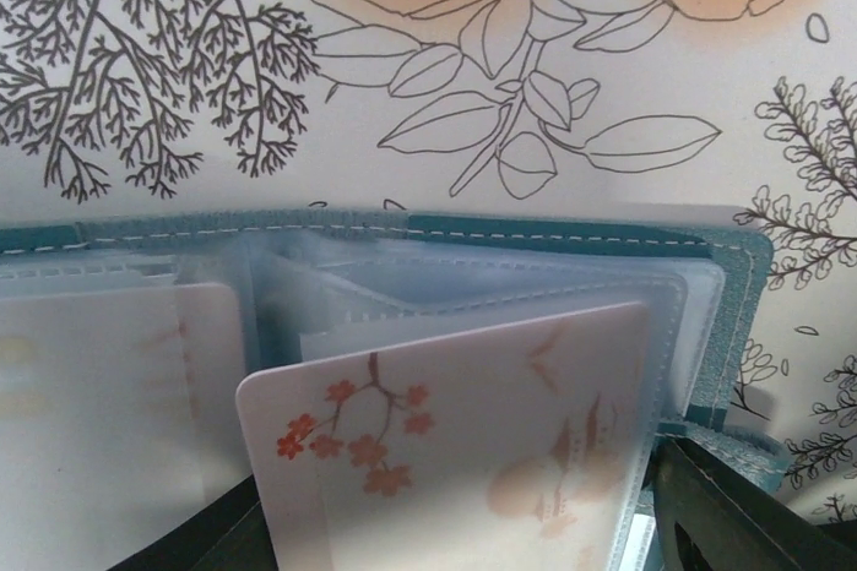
To place the card holder at (x=304, y=286) at the blossom-printed white card at (x=445, y=449), the robot would have to move it horizontally to the right in the image.
Moving the pale VIP card at (x=106, y=371) over to the card holder at (x=304, y=286) requires a horizontal shift in the frame to the right.
The card holder at (x=304, y=286) is the target; the vertical direction the blossom-printed white card at (x=445, y=449) needs to travel in the image is up.
